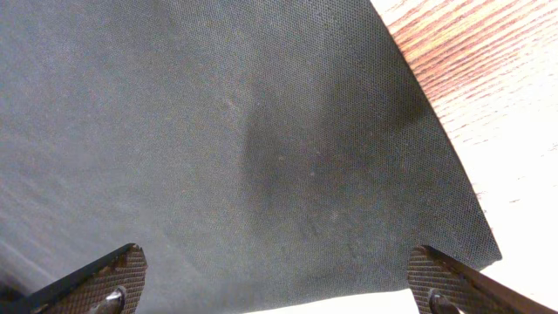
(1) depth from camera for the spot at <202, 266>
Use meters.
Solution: About 0.217 meters from the camera.
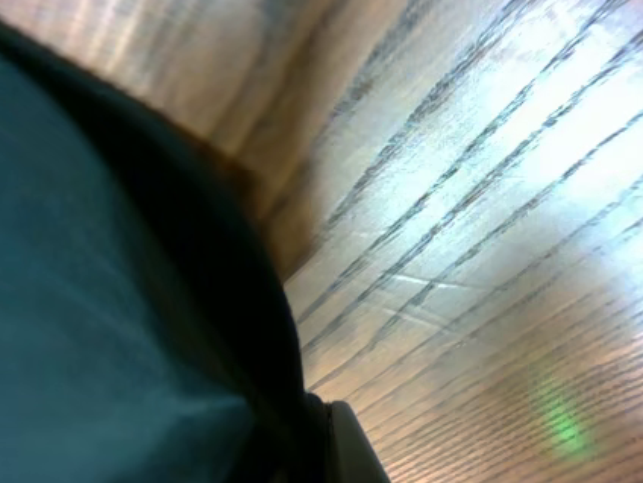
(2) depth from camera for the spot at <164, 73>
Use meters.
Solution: About 0.083 meters from the camera.
